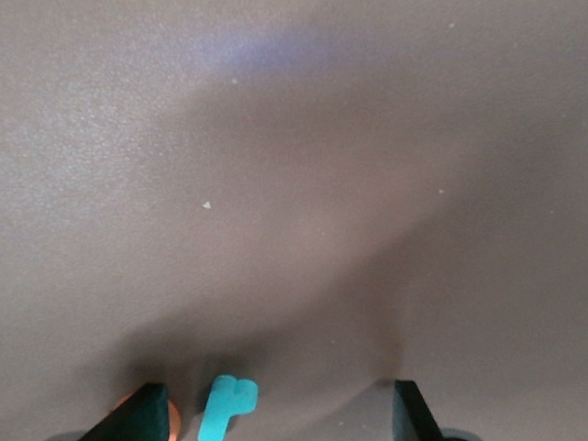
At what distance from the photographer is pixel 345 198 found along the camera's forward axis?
0.439 ft

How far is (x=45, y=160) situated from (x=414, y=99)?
0.11 m

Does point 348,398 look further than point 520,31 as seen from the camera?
Yes

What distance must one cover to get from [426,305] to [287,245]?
0.171 feet

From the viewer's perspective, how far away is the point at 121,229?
0.446 ft

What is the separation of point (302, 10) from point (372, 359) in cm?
11.4

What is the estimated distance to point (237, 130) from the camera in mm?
129

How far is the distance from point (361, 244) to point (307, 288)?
0.02 m

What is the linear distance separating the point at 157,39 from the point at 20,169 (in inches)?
2.27

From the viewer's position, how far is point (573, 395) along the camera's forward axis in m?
0.15

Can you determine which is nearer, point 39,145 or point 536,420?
point 39,145

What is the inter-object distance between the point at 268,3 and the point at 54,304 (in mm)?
116

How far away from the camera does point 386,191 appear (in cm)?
13.3

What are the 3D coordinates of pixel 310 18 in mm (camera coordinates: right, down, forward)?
(5, -57, 122)

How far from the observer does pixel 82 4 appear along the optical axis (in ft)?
0.40

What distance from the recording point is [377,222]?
136 millimetres

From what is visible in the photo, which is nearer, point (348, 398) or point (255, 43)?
point (255, 43)

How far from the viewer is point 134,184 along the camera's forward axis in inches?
5.22

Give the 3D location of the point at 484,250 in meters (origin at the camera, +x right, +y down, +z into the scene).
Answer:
(0.063, 0.010, 0.138)

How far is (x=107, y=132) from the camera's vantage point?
129mm

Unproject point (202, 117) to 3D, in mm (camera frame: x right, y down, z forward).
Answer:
(-27, -30, 128)
